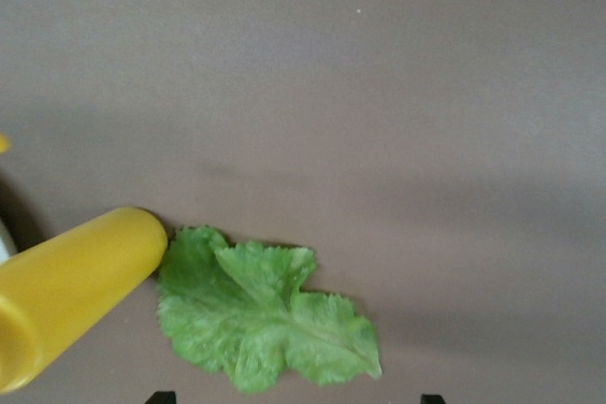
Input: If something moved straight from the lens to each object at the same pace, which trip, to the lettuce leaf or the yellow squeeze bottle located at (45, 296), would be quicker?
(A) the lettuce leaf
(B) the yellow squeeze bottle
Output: (B) the yellow squeeze bottle
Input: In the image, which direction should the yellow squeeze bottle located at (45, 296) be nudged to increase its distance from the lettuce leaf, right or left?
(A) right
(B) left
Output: (B) left
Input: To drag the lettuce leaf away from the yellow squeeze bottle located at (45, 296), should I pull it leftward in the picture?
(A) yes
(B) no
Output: (B) no
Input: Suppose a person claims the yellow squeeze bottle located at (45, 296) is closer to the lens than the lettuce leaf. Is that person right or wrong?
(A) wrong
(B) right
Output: (B) right
